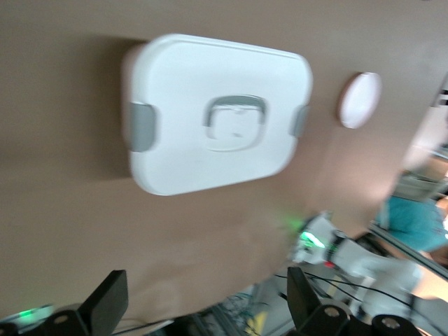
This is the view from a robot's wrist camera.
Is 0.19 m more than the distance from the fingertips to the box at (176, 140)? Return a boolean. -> False
